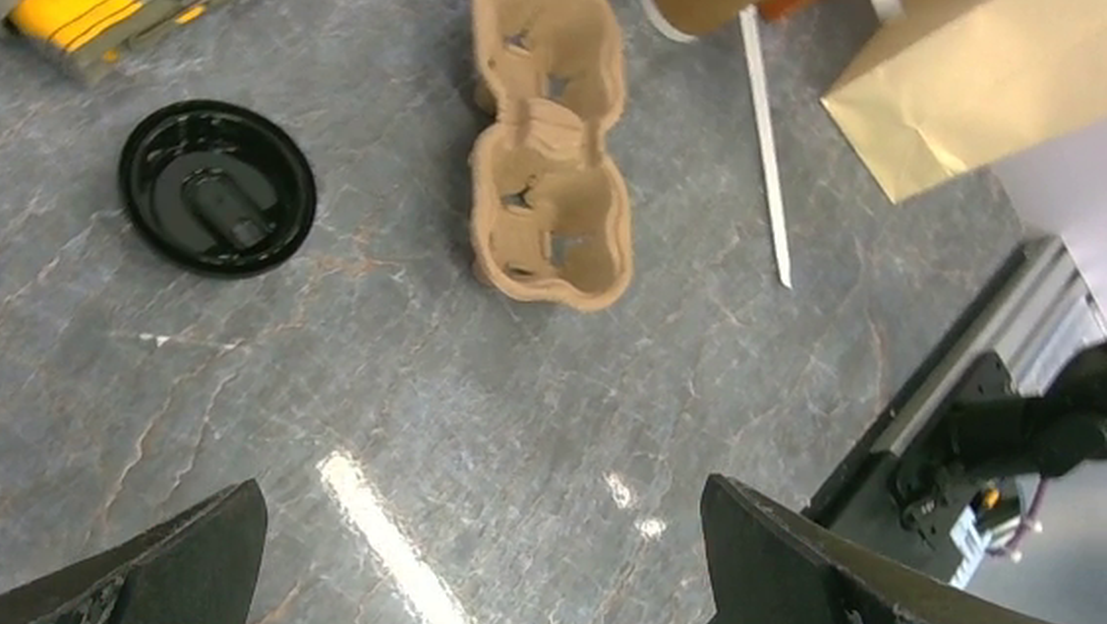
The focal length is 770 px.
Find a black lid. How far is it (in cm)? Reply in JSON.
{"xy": [217, 186], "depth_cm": 37.6}
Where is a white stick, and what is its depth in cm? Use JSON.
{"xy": [750, 34], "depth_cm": 59.4}
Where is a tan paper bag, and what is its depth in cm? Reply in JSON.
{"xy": [991, 71], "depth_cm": 53.6}
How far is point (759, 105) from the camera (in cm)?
58.5
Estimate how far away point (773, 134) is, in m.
0.590
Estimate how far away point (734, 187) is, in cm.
56.1
